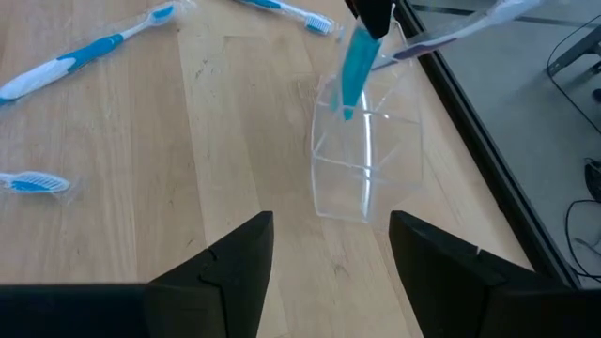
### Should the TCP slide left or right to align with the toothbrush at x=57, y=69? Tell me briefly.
Left, no doubt.

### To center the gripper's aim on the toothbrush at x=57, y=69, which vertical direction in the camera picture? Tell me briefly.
Up, in its own frame.

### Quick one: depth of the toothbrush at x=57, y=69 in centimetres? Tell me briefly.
The toothbrush at x=57, y=69 sits about 25.3cm away.

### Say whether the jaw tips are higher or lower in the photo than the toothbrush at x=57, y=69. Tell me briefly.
The jaw tips are lower in the photo.

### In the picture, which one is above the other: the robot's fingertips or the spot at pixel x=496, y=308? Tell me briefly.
The robot's fingertips appear above the spot at pixel x=496, y=308 in the picture.

